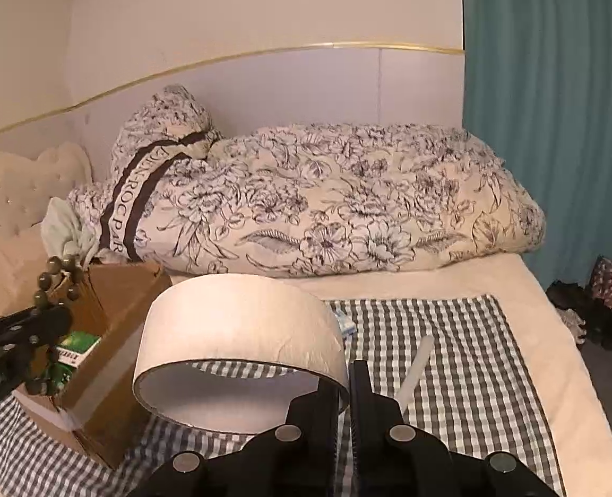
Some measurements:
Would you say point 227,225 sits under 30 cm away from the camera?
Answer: no
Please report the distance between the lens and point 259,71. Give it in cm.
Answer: It's 123.1 cm away.
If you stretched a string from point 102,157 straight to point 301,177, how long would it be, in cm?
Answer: Best guess: 144.9 cm.
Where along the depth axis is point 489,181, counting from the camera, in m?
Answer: I'd estimate 0.708 m.
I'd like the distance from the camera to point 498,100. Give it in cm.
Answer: Point 498,100 sits about 108.4 cm away.
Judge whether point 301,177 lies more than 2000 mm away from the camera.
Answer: no
